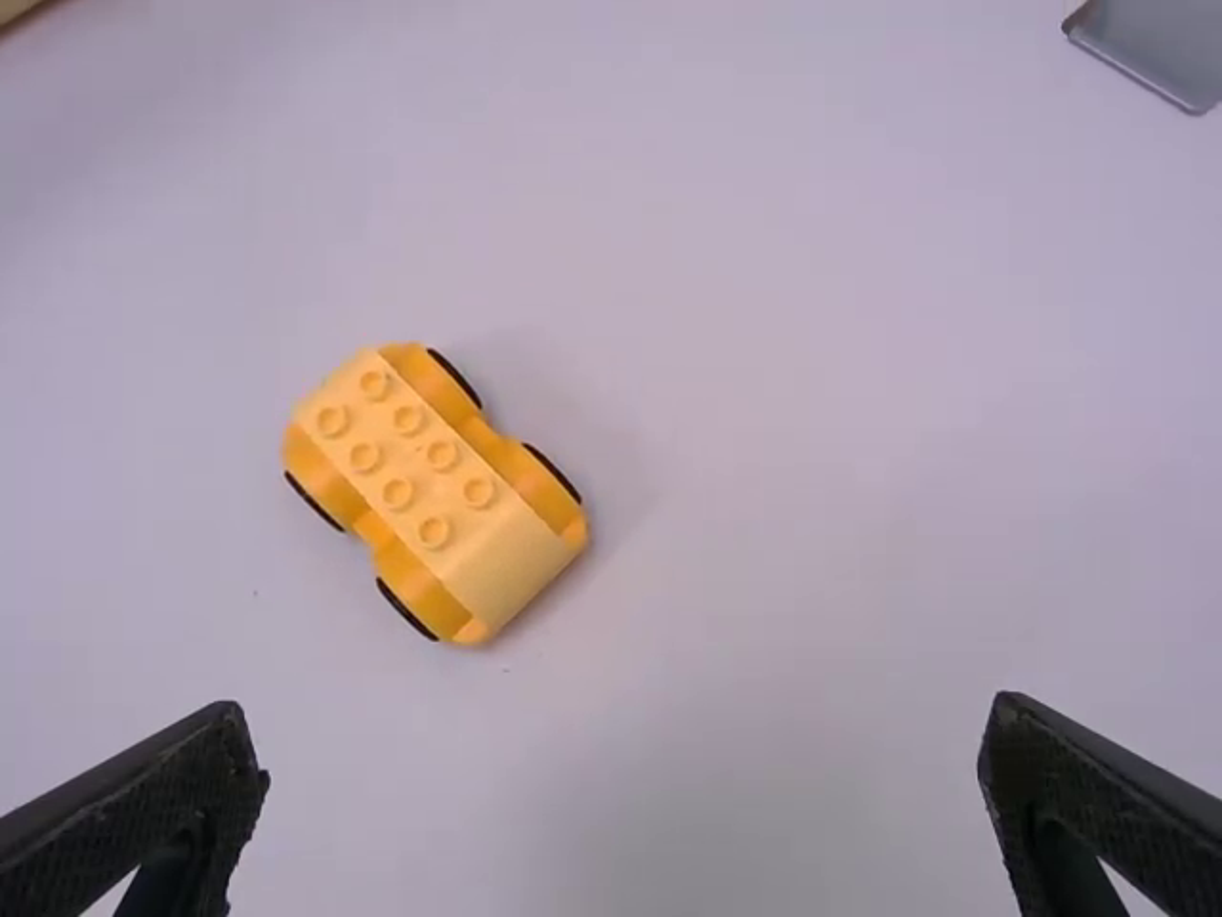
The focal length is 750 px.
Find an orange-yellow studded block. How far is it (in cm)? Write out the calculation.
Location: (468, 520)
Endpoints: (323, 386), (534, 596)
Span in the image = sqrt((534 - 323)**2 + (596 - 386)**2) = 298 px
Physical span ~ 8.8 cm
Distance from the camera = focal length * physical span / span in the image = 750 * 8.8 / 298 = 22.1 cm
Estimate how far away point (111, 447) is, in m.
0.265
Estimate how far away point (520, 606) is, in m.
0.215
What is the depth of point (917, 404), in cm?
24.6
